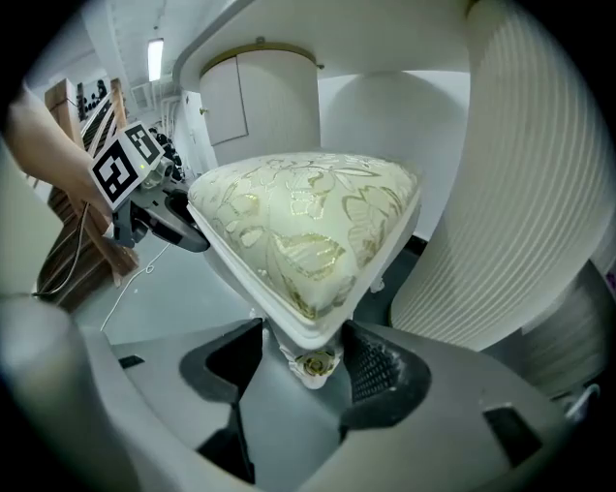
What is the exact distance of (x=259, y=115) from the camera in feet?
0.98

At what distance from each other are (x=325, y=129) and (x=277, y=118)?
442 millimetres

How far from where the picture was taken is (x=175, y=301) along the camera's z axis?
0.39 meters

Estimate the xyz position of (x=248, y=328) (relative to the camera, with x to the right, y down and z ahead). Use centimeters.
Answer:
(-3.4, 4.8, 7.4)

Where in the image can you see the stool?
(308,223)

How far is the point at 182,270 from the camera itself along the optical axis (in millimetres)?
488

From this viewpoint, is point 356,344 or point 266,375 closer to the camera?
point 356,344

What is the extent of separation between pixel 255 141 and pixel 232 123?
0.265ft

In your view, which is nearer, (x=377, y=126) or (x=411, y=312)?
(x=411, y=312)

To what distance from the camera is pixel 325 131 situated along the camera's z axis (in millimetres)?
646

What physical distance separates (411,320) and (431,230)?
451 mm

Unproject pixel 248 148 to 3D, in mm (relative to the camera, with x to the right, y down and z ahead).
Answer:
(-169, -279, 357)

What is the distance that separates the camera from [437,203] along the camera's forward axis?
1.538 feet

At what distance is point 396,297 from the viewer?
15.06 inches

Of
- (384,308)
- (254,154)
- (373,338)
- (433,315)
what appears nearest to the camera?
(373,338)

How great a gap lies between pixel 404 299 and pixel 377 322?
0.475ft

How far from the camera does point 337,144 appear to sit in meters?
0.65

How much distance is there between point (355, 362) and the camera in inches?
2.81
